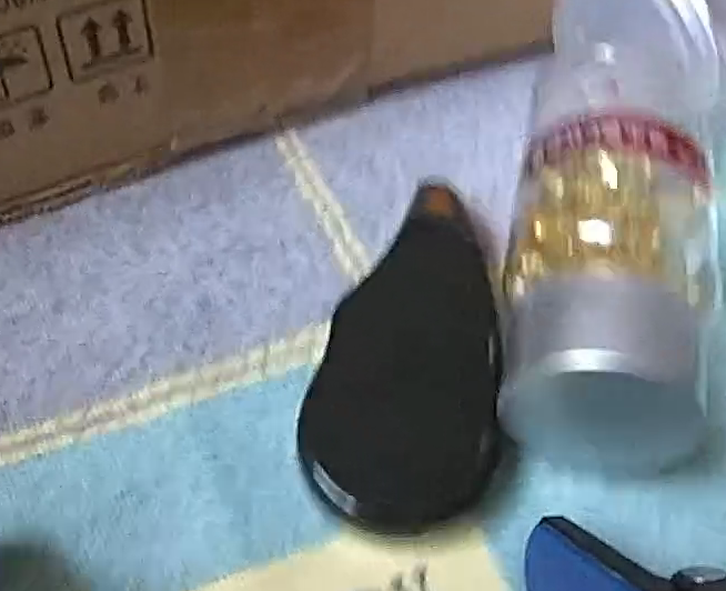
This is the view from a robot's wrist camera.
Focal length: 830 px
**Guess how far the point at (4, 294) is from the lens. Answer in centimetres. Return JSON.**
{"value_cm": 18.5}

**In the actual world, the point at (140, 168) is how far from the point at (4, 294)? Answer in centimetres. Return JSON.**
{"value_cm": 4.8}

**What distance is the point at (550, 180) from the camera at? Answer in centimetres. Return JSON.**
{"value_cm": 16.9}

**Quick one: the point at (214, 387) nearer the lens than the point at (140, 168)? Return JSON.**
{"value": true}

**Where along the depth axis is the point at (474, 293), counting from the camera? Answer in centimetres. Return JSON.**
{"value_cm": 17.6}

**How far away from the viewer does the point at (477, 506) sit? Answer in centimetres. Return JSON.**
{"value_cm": 16.3}

